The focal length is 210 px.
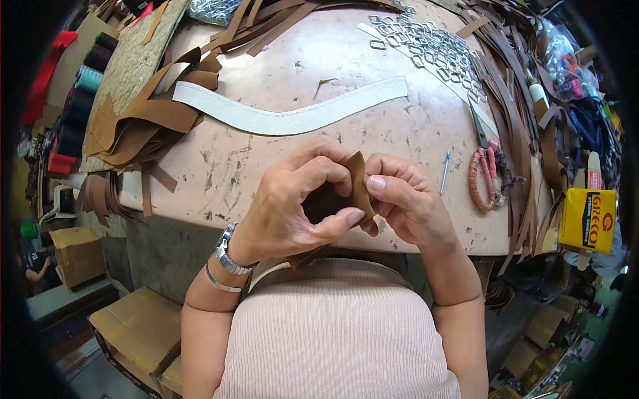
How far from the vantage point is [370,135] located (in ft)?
0.809

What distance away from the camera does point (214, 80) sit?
0.711 ft

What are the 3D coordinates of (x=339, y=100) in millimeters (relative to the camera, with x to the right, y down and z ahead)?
(20, -131, 241)

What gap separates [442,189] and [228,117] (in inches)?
12.04

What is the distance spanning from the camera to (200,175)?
24.3cm

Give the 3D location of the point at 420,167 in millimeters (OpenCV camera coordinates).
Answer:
(79, -28, 153)

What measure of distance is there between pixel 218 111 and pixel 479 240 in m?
0.439

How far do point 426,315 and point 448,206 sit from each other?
0.156 metres

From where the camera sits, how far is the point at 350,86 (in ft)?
0.793

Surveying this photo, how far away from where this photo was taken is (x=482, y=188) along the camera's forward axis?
0.250 m

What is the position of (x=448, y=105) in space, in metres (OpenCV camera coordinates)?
(0.191, -0.148, 0.245)

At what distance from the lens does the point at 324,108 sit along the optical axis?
0.792 ft

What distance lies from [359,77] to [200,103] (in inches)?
8.88

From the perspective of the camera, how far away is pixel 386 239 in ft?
0.822

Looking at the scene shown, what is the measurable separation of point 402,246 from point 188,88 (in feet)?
1.251

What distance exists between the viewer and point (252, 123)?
0.782ft

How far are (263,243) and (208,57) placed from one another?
311 millimetres

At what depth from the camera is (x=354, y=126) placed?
24.6 cm
